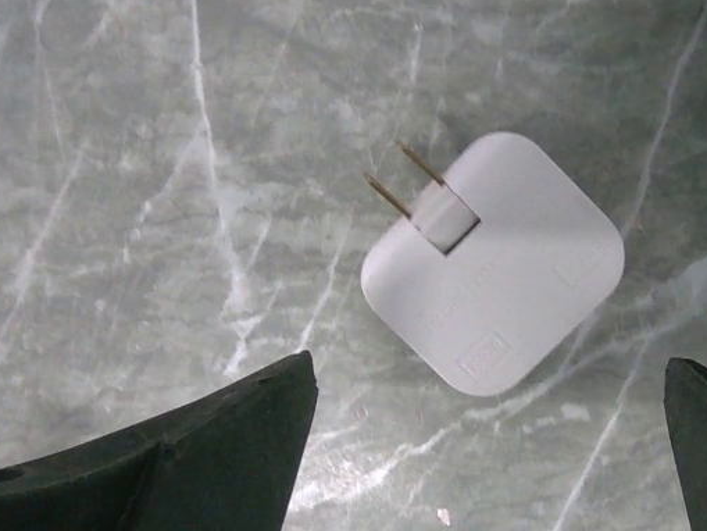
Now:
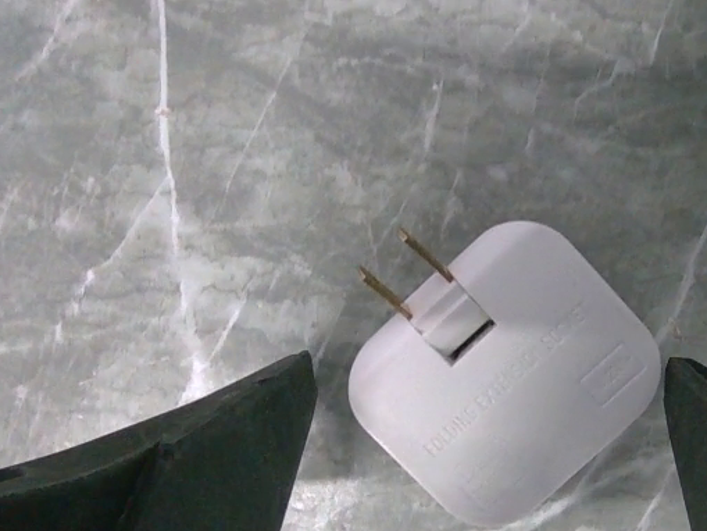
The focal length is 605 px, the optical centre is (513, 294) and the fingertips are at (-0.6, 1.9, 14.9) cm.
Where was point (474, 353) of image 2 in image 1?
[465, 247]
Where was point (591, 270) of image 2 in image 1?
[562, 174]
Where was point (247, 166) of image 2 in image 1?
[267, 106]
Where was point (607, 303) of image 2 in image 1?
[577, 203]
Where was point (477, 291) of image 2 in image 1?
[466, 194]
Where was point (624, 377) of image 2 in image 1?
[593, 264]
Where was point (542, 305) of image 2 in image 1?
[521, 206]
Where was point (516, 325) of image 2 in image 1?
[499, 223]
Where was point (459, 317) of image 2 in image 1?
[452, 217]
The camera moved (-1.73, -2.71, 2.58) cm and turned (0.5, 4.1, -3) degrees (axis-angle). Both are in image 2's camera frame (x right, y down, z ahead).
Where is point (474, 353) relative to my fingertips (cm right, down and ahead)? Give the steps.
In image 1: (465, 247)
Lens distortion: small
Without the rotation = (465, 247) rotated by (-0.5, -4.1, 3) degrees = (424, 248)
Parallax in y = 248 - 353 = -105 px
Pixels from centre = 248 - 294 = -46 px
Depth = (focal length * move down - pixels from centre * move ahead) / parallax = (605 * (-2.71) - (-46) * 2.58) / (-105) = (-1639.55 - (-118.68)) / (-105) = -1520.87 / (-105) = 14.5 cm
Right of the camera = (x - centre x) * depth / focal length = (474 - 513) * 14.5 / 605 = -0.9 cm
Down from the camera = (y - centre y) * depth / focal length = (353 - 294) * 14.5 / 605 = 1.4 cm
Offset = (right, down, depth) - fingertips = (-0.9, 1.4, 14.5) - (-0.6, 1.9, 14.9) = (-0.3, -0.5, -0.4) cm
Would closing now pinch that exact spot? yes
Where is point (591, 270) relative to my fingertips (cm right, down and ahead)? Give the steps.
In image 1: (562, 174)
Lens distortion: small
Without the rotation = (562, 174) rotated by (-0.5, -4.1, 3) degrees = (525, 181)
Parallax in y = 181 - 270 = -89 px
Pixels from centre = 181 - 294 = -113 px
Depth = (focal length * move down - pixels from centre * move ahead) / parallax = (605 * (-2.71) - (-113) * 2.58) / (-89) = (-1639.55 - (-291.54)) / (-89) = -1348.01 / (-89) = 15.1 cm
Right of the camera = (x - centre x) * depth / focal length = (591 - 513) * 15.1 / 605 = 1.9 cm
Down from the camera = (y - centre y) * depth / focal length = (270 - 294) * 15.1 / 605 = -0.6 cm
Offset = (right, down, depth) - fingertips = (1.9, -0.6, 15.1) - (-0.6, 1.9, 14.9) = (2.5, -2.5, 0.2) cm
Would closing now pinch that exact spot? no
